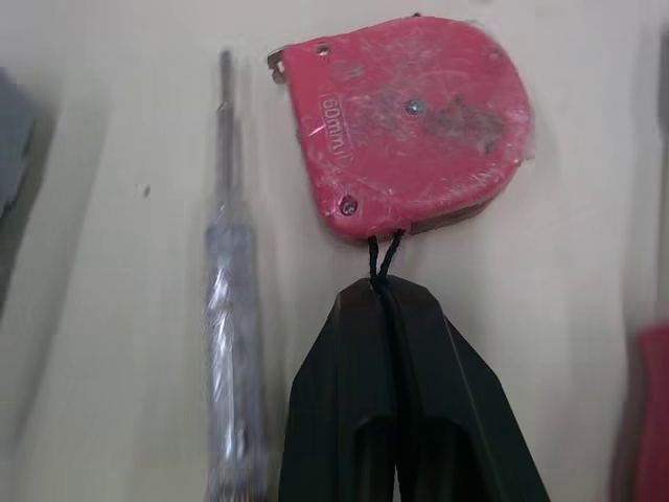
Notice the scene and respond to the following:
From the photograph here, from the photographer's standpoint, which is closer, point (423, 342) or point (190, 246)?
point (423, 342)

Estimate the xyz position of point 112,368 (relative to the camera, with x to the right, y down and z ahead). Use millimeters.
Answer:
(-59, 31, 108)

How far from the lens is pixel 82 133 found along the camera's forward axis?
135 millimetres

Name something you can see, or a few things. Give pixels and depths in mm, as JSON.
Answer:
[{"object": "red tape measure", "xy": [413, 121], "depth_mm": 103}]

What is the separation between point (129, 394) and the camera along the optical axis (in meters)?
0.10

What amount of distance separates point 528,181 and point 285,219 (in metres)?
0.07

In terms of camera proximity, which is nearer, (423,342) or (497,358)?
(423,342)

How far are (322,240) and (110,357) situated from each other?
65 millimetres

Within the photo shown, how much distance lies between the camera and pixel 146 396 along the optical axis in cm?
10.4

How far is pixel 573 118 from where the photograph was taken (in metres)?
0.12

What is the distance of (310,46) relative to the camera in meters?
0.12

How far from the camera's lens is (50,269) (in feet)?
0.39

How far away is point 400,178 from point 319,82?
1.48 inches

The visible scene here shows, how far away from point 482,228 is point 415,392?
0.214ft

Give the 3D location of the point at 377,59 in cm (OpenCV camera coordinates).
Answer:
(1.2, -5.3, 11.2)

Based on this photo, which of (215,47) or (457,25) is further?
(215,47)

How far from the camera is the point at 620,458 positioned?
0.09 meters

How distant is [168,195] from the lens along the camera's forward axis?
0.409 ft
